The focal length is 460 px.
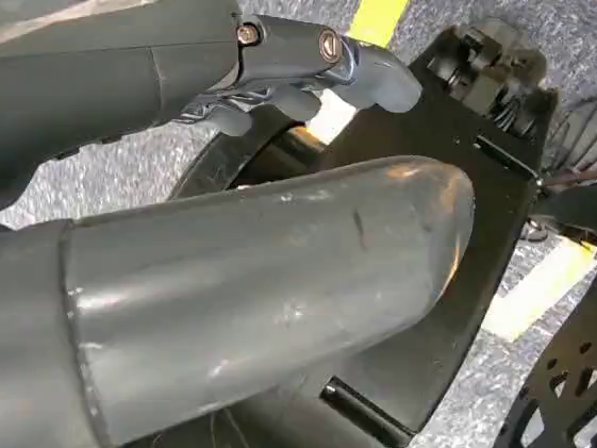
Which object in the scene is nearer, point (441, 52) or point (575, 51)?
point (441, 52)

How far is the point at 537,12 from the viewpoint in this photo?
657mm

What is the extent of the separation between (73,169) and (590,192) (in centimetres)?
121.3

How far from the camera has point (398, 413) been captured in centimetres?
18.9

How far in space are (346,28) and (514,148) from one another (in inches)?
23.10

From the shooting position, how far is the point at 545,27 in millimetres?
662

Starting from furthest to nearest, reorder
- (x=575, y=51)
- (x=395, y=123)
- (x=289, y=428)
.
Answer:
(x=575, y=51) → (x=395, y=123) → (x=289, y=428)

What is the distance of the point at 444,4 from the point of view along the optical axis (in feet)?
2.272

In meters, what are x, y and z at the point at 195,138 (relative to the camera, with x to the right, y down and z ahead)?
(-0.244, -0.201, 1.088)

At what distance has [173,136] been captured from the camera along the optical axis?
1103mm

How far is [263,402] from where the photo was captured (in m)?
0.186

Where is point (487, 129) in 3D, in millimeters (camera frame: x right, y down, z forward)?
(107, -54, 256)

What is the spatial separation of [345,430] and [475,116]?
0.182 m

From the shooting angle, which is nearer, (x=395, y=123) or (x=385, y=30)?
(x=395, y=123)

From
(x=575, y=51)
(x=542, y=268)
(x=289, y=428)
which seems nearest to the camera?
(x=289, y=428)

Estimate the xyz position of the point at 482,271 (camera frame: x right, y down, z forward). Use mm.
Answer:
(86, 22, 212)

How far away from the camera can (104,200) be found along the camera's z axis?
1281 mm

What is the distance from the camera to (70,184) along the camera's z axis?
50.60 inches

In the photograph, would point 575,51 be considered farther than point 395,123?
Yes

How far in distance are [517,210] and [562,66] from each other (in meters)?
0.581

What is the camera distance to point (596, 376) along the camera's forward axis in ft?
0.870

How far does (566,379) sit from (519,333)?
0.763 m

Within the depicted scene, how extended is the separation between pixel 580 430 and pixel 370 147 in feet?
0.616
